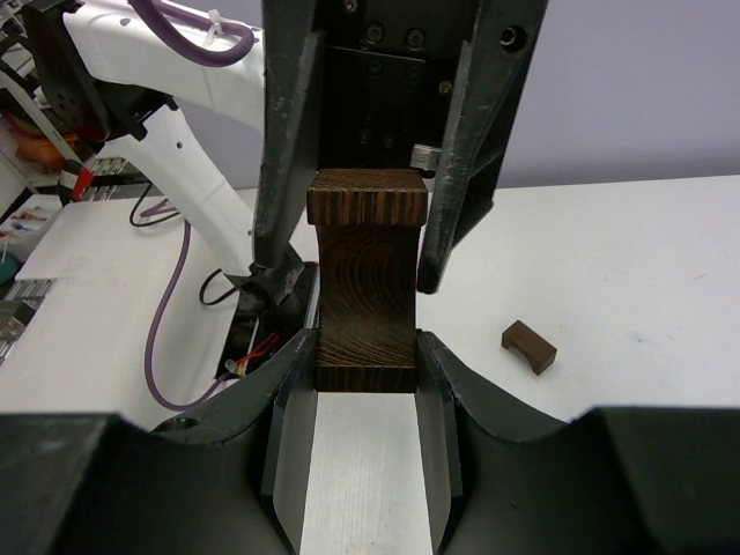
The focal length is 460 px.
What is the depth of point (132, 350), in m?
0.683
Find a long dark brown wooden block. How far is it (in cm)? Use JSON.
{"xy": [365, 213], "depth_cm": 11.9}
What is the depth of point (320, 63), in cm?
15.3
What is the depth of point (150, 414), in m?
0.609
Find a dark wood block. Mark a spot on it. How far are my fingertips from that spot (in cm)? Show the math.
Where the fingertips would meet: pixel (366, 339), depth ≈ 14.9 cm
Dark wood block: pixel (520, 335), depth ≈ 55.0 cm
Ahead = object depth - fingertip depth = 55.0 - 14.9 = 40.1 cm
Right of the fingertips ≈ 18.7 cm
Down from the fingertips ≈ 5.2 cm
Distance = √(ahead² + right² + down²) = √(40.1² + 18.7² + 5.2²) = 44.6 cm
